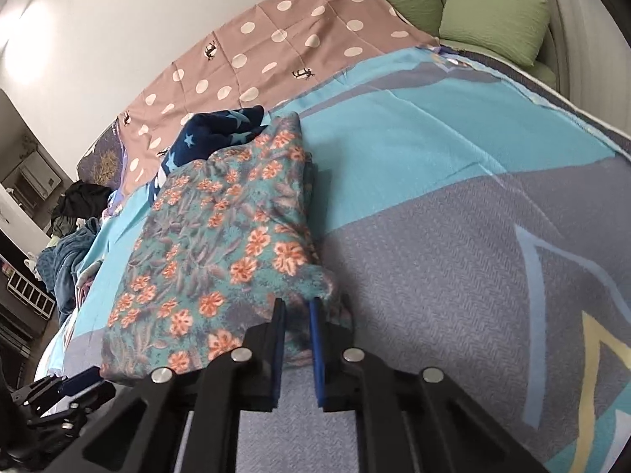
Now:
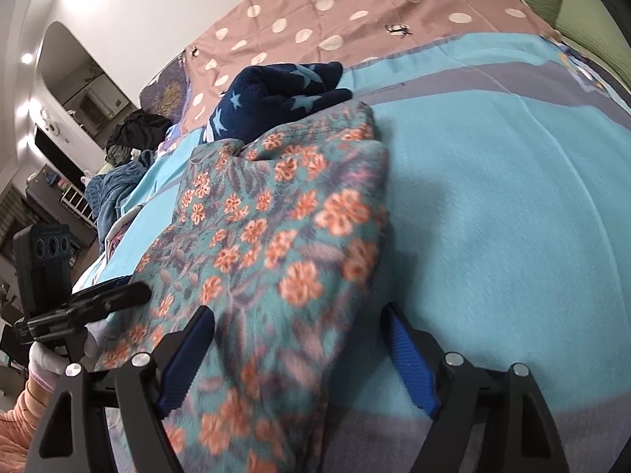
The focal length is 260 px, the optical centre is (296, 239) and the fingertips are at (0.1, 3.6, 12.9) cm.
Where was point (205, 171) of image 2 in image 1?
[182, 177]
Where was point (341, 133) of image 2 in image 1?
[274, 139]
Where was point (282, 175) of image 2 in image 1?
[242, 158]
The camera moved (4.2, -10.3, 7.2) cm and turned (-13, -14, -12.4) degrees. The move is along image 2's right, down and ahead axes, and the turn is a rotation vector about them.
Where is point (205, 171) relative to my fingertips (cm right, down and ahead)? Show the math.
In image 1: (182, 177)
Lens distortion: small
With the camera's turn undone = (182, 177) rotated by (13, 14, 12.4) degrees = (267, 99)
Shift in y = 99 - 171 = -72 px
Pixels from centre = 99 - 239 = -140 px
Depth = (focal length · move down - pixels from centre · move ahead) / shift = (260 · (-10.3) - (-140) · 7.2) / (-72) = (-2678 - (-1008)) / (-72) = -1670 / (-72) = 23.2 cm
Right of the camera ≈ -8.7 cm
Down from the camera ≈ -6.5 cm
From the fingertips = (right, down, depth) - fingertips = (-8.7, -6.5, 23.2) - (0.1, 3.6, 12.9) = (-8.8, -10.1, 10.3) cm
Between the fingers? no
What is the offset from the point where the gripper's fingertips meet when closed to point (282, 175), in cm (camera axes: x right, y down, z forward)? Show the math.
In image 1: (242, 158)
Lens distortion: too large to triangulate
Depth by eye ≈ 16.7 cm
Right of the camera = (x - centre x) · depth / focal length = (282 - 296) · 16.7 / 260 = -0.9 cm
Down from the camera = (y - centre y) · depth / focal length = (175 - 239) · 16.7 / 260 = -4.1 cm
From the fingertips = (right, down, depth) - fingertips = (-0.9, -4.1, 16.7) - (0.1, 3.6, 12.9) = (-1.0, -7.7, 3.8) cm
Between the fingers? no
